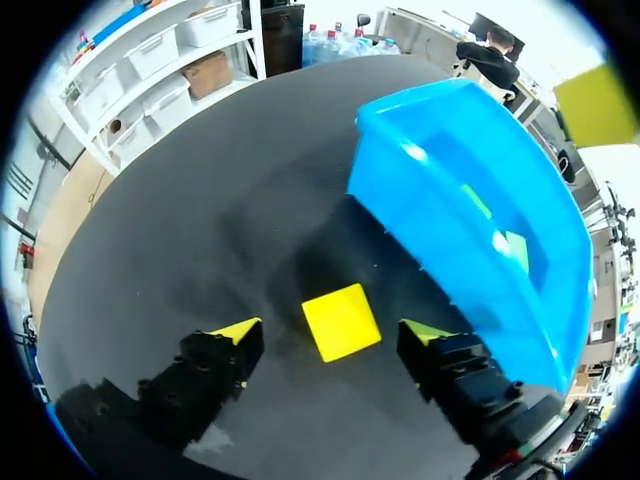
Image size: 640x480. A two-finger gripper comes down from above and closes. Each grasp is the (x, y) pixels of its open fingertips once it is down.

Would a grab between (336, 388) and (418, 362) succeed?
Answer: No

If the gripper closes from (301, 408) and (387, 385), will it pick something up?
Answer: No

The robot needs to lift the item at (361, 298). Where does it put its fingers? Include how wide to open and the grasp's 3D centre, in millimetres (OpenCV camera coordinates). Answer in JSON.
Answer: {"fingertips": [[293, 336], [377, 303]], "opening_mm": 52, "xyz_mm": [4, 43, 115]}

